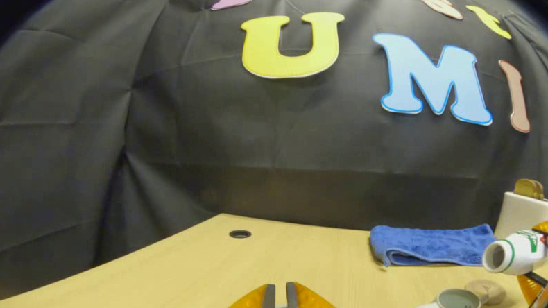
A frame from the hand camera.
Please tell me the depth of the surface at (130, 150) as seen from the camera. (in inches) 28.1 inches
Please tell me the depth of the surface at (220, 278) as seen from the camera. (in inches) 12.0 inches
Please tell me the depth of the surface at (452, 118) as seen from the camera. (in inches) 19.4 inches
Please tell me the depth of the surface at (288, 166) as seen from the camera. (in inches) 25.3 inches
Please tell me the depth of the surface at (223, 132) as seen from the camera. (in inches) 26.9 inches
Please tell me the depth of the surface at (164, 245) as seen from the camera. (in inches) 16.3 inches
